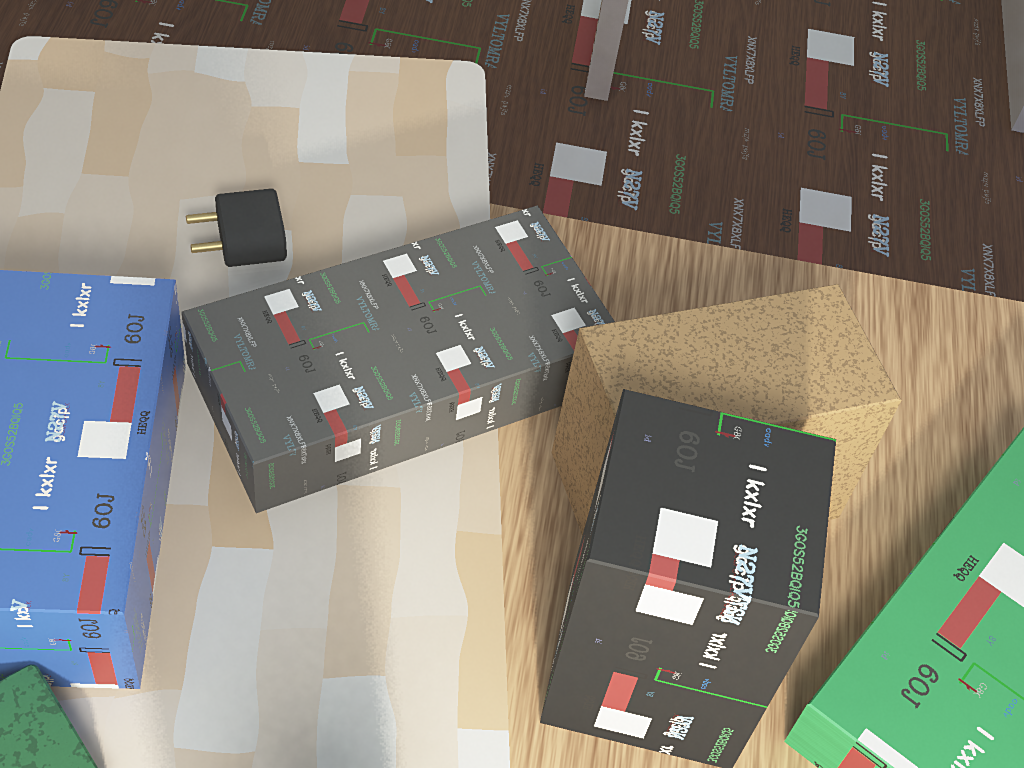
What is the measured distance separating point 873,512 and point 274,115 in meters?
0.366

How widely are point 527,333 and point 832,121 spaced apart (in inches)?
57.26

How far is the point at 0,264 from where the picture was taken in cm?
70.4

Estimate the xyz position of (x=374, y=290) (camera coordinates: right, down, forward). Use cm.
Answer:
(-6.2, -4.2, 66.8)

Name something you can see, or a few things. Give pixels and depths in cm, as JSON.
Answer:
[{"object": "plug", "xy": [245, 228], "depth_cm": 70.6}]

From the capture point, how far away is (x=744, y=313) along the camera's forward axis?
0.615 meters

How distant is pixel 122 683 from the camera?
0.580 m

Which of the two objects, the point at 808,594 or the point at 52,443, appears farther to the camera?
the point at 52,443

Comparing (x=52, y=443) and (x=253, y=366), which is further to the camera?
(x=253, y=366)

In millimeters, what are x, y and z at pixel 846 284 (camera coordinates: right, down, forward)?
(169, -50, 755)

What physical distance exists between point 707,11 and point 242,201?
1532 mm

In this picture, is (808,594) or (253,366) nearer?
(808,594)

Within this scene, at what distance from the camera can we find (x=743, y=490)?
0.515 m

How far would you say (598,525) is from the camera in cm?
50.0

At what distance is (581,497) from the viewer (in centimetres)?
64.0

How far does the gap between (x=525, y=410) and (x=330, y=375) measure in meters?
0.094

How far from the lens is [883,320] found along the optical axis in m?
0.743

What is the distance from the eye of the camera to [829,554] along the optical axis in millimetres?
658
